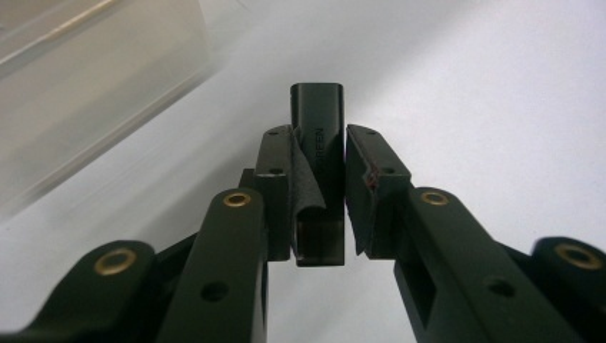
lens-to-surface at (159, 283) distance (millimetres)	63
the surface at (453, 59) vs the surface at (339, 89) closest	surface at (339, 89)
estimated depth of the surface at (375, 100) (millimetres)	177
the surface at (523, 170) camera range (millimetres)	173
the surface at (15, 59) camera range (millimetres)	164
